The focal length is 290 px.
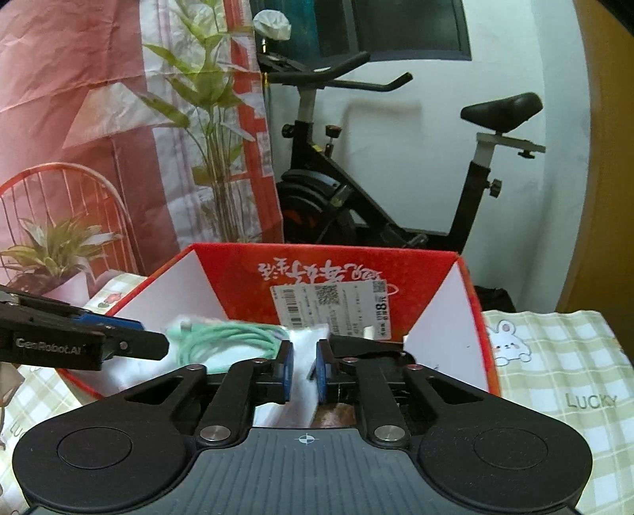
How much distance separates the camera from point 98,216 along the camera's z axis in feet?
1.706

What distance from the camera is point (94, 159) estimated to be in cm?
47.5

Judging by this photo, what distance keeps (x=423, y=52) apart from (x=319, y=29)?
53.0cm

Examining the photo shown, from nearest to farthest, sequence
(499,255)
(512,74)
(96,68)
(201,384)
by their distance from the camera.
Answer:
1. (201,384)
2. (96,68)
3. (512,74)
4. (499,255)

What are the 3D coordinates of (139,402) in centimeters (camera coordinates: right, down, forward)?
(-4.2, 3.2, 6.2)

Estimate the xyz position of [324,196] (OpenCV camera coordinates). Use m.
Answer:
(0.068, -0.272, 0.977)

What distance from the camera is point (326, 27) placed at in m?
1.029

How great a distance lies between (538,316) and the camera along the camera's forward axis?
34.3 cm

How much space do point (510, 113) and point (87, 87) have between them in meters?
0.952

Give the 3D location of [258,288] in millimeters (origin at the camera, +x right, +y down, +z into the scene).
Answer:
(-53, 13, 345)

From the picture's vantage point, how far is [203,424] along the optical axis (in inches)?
2.31

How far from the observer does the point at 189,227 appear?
0.738 meters

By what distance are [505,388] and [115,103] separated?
32.95 inches

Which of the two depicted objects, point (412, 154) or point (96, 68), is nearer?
point (96, 68)

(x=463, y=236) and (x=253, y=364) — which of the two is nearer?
(x=253, y=364)

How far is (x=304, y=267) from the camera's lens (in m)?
0.314

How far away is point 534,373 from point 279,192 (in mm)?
979

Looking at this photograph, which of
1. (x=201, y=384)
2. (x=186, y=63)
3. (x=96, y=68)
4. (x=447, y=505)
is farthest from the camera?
(x=186, y=63)

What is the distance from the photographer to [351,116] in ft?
3.520

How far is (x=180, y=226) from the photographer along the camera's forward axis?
2.350 ft

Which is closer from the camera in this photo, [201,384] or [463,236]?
[201,384]

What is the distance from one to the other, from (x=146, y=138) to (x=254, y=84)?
0.395 m

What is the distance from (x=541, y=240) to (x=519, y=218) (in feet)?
0.441
